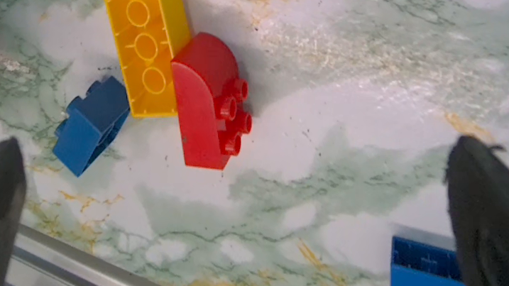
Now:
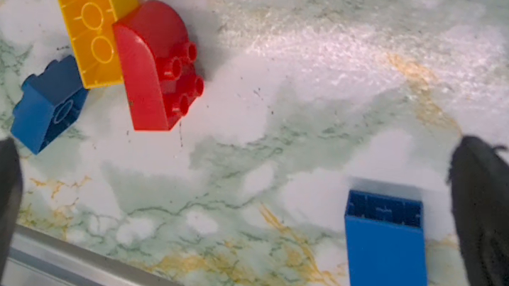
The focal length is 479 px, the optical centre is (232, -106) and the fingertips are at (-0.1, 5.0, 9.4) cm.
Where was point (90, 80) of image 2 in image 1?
[139, 109]
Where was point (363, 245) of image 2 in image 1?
out of view
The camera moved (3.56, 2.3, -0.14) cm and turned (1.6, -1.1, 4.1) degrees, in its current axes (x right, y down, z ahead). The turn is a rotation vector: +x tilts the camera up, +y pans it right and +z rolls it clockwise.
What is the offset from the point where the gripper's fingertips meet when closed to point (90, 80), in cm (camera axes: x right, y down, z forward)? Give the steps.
Match in image 1: (139, 109)
Lens distortion: small
With the camera's turn undone = (139, 109) rotated by (-1.6, 1.1, -4.1) degrees = (164, 130)
Parallax in x = 164 - 90 = 74 px
Pixels from centre = 164 - 232 = -68 px
Depth = (focal length · move right - pixels from centre · move ahead) / parallax = (479 · 3.56 - (-68) · (-0.14)) / 74 = (1705.24 - 9.52) / 74 = 1695.72 / 74 = 22.9 cm
Right of the camera ≈ -6.9 cm
Down from the camera ≈ 8.4 cm
From the fingertips = (right, down, depth) - fingertips = (-6.9, 8.4, 22.9) - (-0.1, 5.0, 9.4) = (-6.8, 3.4, 13.5) cm
Would the fingertips close on that exact spot? no
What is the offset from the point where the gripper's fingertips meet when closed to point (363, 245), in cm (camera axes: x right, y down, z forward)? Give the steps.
Match in image 1: out of view, so can't triangulate
Depth by eye ≈ 19.9 cm
Right of the camera ≈ 5.4 cm
Down from the camera ≈ 13.7 cm
From the fingertips = (right, down, depth) - fingertips = (5.4, 13.7, 19.9) - (-0.1, 5.0, 9.4) = (5.5, 8.7, 10.5) cm
Would the fingertips close on that exact spot? no
